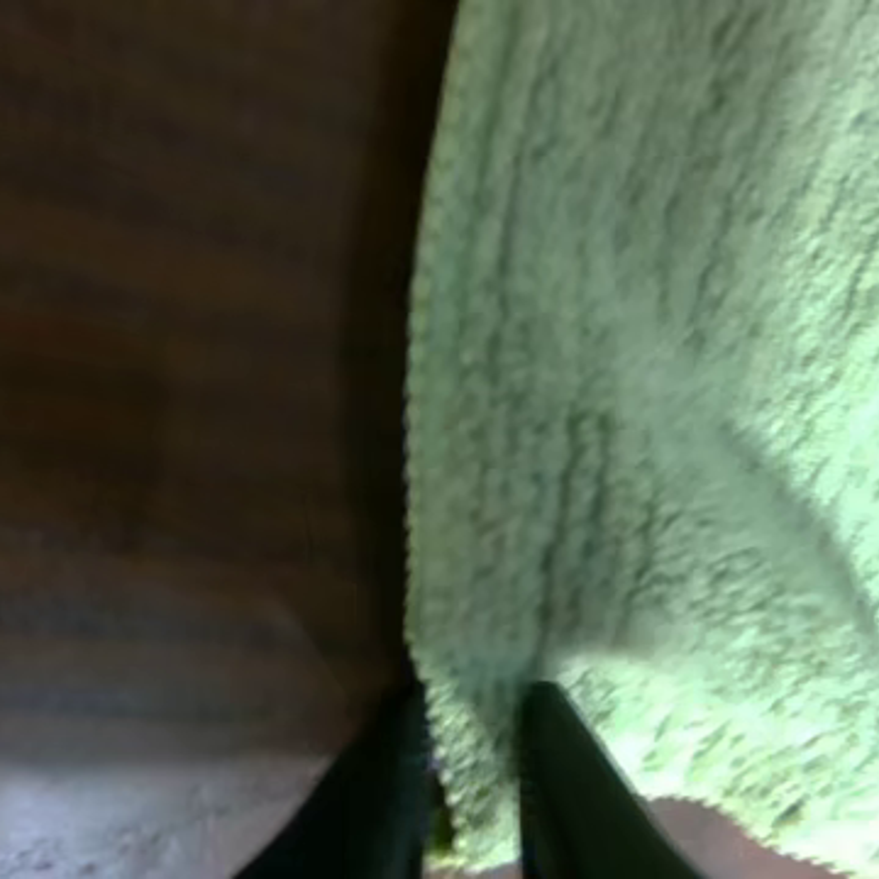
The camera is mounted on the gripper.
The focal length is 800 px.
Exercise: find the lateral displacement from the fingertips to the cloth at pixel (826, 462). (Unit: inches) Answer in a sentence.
To be in line with the cloth at pixel (826, 462), the fingertips should slide 1.9 inches right.
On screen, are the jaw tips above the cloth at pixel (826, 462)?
No.
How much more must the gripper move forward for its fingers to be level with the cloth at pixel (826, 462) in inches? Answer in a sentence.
Depth-wise, along the approach, the cloth at pixel (826, 462) lies in front of the fingers by 0.9 inches.
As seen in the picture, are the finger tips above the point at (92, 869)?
Yes.
